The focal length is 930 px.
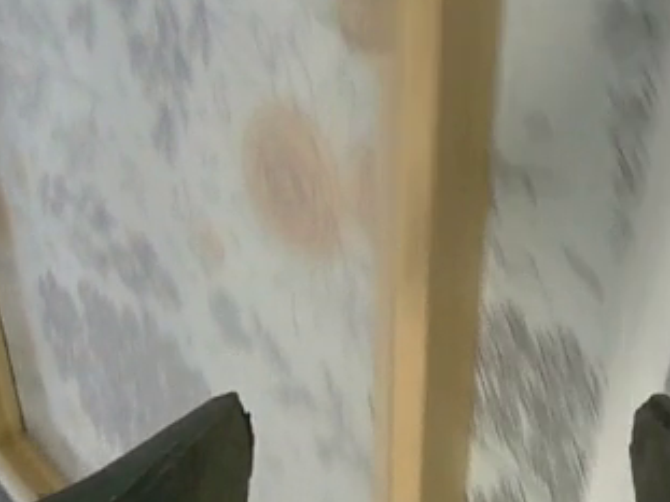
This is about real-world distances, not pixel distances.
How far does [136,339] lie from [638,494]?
0.23m

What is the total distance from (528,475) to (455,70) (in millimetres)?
84

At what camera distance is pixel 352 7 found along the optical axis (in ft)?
0.62

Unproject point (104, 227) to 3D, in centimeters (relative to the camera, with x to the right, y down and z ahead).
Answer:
(-7.7, -0.8, 33.0)

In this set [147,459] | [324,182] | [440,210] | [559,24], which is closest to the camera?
[147,459]

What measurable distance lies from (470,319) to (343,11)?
0.220 feet

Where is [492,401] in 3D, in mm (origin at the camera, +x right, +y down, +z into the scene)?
(33, 31, 190)

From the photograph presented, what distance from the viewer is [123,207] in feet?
1.02

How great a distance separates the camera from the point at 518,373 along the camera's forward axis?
0.18 meters

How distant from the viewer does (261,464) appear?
0.29 metres

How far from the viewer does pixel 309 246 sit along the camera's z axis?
228mm

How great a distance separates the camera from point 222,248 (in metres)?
0.27

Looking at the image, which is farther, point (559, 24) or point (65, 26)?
point (65, 26)

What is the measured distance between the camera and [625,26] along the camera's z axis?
13.9 centimetres

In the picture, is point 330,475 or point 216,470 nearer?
point 216,470

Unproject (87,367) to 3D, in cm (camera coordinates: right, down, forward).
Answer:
(-9.9, 4.8, 39.2)

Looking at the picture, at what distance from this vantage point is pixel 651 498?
0.12 meters

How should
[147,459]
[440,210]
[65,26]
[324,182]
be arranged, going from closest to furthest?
[147,459]
[440,210]
[324,182]
[65,26]

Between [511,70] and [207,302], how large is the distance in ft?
0.48

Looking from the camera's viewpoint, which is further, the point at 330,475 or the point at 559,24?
the point at 330,475

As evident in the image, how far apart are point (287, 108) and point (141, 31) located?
0.222 ft

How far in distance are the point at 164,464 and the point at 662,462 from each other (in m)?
0.06

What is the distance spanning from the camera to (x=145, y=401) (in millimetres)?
349
